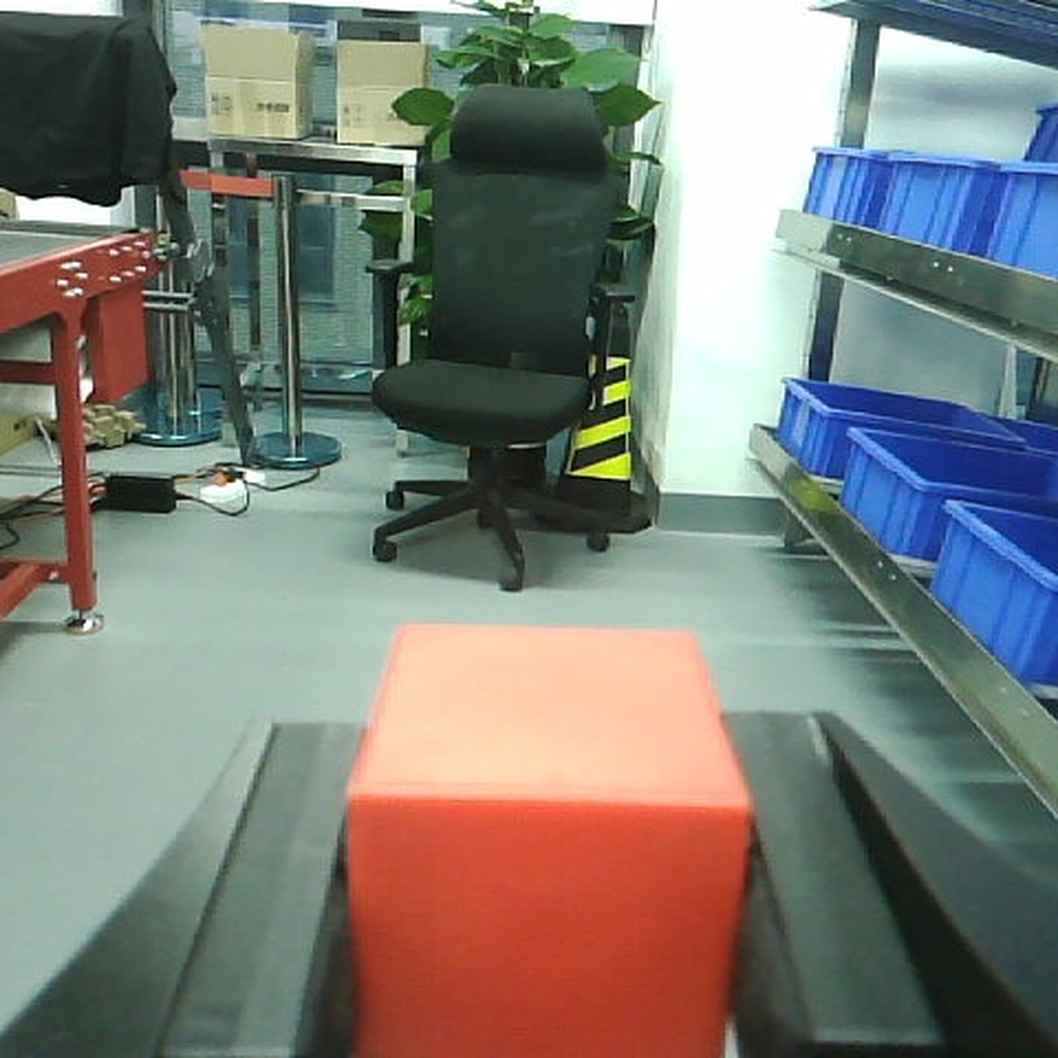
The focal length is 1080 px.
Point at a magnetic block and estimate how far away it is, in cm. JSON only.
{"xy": [552, 794], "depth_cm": 8.2}
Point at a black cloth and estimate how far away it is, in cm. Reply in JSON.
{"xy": [31, 104], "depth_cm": 217.7}
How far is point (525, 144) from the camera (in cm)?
276.2
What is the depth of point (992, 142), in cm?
267.6
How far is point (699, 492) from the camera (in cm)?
297.4
